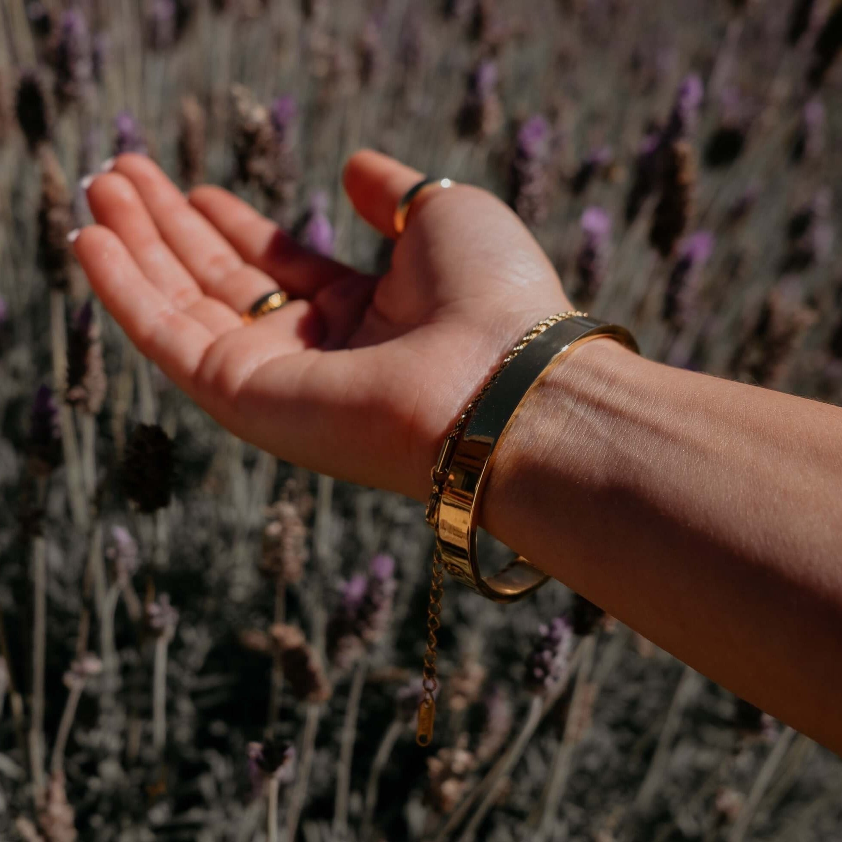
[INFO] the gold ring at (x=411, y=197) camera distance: 287 millimeters.
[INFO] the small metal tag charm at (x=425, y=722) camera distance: 214 millimeters.
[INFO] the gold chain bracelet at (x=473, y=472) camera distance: 217 millimeters.
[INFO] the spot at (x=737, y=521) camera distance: 188 millimeters.
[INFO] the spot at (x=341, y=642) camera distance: 257 millimeters.
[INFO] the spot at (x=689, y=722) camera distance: 358 millimeters.
